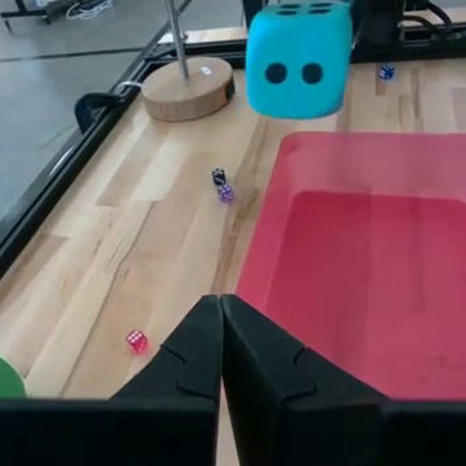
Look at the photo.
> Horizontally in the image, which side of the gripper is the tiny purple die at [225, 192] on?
Right
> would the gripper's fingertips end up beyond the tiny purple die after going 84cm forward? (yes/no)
Yes
